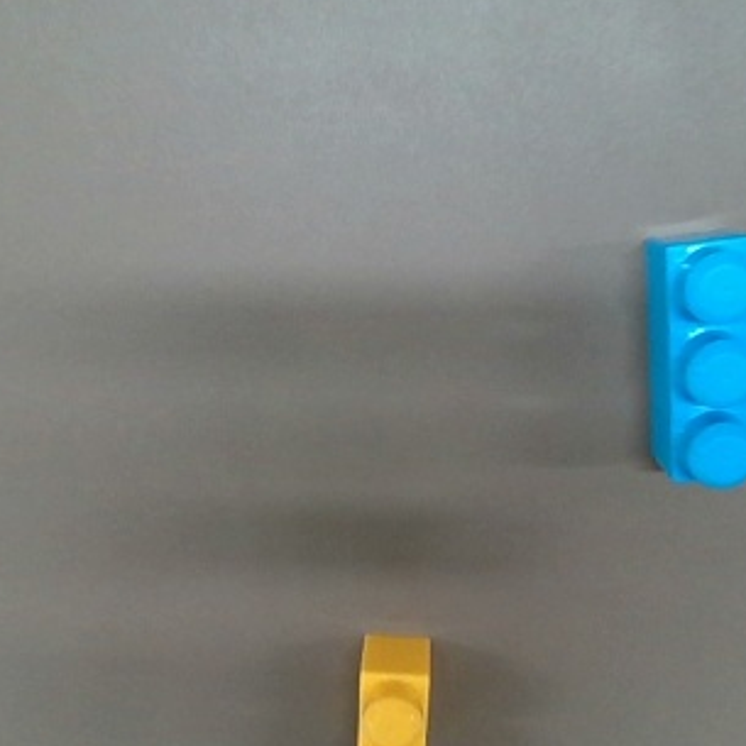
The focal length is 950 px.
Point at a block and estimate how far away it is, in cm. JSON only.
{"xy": [395, 720], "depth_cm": 40.7}
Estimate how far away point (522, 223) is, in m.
0.39
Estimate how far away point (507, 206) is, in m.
0.39
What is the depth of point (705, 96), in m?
0.37
